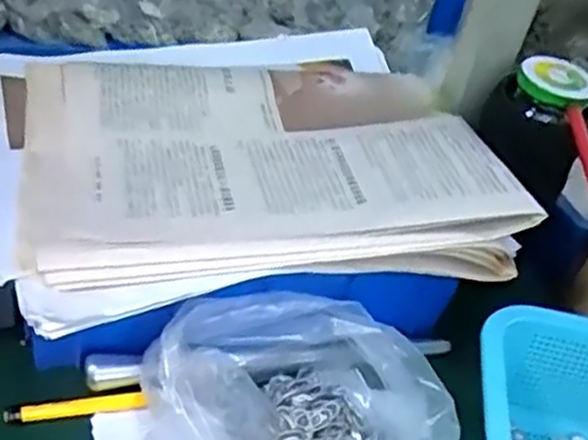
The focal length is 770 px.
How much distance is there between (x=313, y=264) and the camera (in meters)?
0.408

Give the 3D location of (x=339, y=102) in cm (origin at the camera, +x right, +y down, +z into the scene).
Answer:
(3.1, -8.0, 53.9)

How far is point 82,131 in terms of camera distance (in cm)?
45.4

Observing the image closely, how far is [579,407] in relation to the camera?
0.483 meters

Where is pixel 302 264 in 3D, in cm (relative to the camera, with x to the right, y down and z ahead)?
(0.5, 2.4, 40.7)

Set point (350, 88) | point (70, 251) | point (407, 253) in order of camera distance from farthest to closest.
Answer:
point (350, 88) > point (407, 253) > point (70, 251)

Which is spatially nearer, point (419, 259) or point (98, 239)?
point (98, 239)

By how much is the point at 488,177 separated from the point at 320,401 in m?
0.164

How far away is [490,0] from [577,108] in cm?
8.6

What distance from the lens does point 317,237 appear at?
41.3cm

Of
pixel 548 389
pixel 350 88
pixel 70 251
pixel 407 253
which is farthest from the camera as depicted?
pixel 350 88

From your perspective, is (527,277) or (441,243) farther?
(527,277)

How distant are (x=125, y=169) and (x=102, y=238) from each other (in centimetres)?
5.3

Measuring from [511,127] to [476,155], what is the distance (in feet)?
0.170

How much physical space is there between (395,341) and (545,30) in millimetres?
2050

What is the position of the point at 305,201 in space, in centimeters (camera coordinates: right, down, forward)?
(0.6, -1.0, 43.2)

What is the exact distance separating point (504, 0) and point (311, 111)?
0.139 meters

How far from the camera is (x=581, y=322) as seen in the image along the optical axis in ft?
1.520

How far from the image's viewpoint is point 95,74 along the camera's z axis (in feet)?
1.641

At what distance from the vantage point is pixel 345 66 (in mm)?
563

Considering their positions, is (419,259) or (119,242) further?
(419,259)

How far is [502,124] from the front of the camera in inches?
20.22

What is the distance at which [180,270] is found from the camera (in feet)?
1.280
